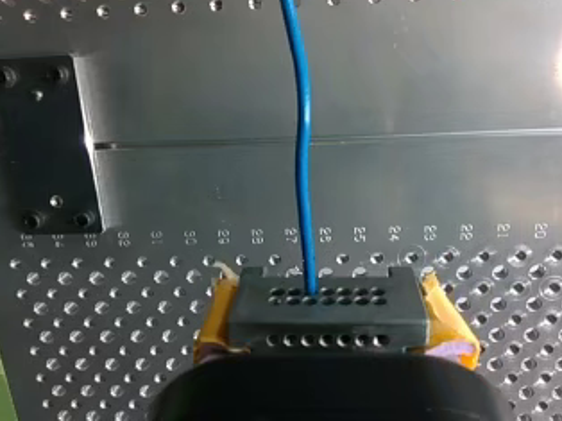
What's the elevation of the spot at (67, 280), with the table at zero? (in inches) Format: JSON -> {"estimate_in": 0.0}
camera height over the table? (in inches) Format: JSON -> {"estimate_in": 11.5}
